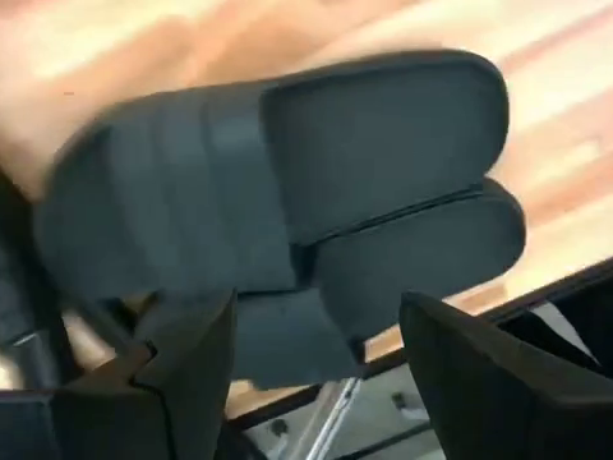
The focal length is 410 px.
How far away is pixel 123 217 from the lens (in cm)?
19.8

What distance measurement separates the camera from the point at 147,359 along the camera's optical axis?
0.215 feet

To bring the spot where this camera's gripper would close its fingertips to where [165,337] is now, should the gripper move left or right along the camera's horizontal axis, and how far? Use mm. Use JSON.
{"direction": "left", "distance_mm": 29}

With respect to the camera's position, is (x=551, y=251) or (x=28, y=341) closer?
(x=28, y=341)

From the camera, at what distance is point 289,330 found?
0.812ft

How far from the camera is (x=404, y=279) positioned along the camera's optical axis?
0.898ft

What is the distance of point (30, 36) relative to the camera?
0.614 feet

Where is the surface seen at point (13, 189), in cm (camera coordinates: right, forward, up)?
(-15.8, 21.2, 2.2)

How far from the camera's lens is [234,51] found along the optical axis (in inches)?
8.23

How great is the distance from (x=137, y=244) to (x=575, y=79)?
0.267 meters

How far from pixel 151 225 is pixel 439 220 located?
0.550ft

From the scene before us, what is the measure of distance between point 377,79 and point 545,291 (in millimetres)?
228

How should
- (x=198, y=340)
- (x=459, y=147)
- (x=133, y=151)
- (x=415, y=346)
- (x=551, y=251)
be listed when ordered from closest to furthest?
(x=198, y=340) → (x=415, y=346) → (x=133, y=151) → (x=459, y=147) → (x=551, y=251)

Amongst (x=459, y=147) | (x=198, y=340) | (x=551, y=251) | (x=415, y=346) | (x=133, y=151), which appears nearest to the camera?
(x=198, y=340)

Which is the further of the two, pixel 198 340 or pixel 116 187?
pixel 116 187

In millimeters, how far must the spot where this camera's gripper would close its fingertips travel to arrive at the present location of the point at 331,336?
151

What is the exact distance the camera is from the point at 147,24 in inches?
7.68

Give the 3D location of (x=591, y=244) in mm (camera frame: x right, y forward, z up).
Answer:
(212, 319, -11)

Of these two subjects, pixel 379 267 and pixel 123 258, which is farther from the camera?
pixel 379 267

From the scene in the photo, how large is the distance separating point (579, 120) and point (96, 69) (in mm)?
283

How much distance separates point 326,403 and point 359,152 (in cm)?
20.6

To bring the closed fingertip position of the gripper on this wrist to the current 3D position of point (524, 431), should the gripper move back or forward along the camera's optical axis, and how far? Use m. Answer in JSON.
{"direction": "back", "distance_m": 0.047}

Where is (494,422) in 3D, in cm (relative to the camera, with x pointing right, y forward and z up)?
(3.1, 6.9, -3.2)

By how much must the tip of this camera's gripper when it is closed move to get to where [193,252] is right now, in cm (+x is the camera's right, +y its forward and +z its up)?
(-6.2, 10.0, 0.9)

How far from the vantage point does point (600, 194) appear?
11.75 inches

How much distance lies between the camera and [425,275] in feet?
0.902

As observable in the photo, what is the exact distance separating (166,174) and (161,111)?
0.028 meters
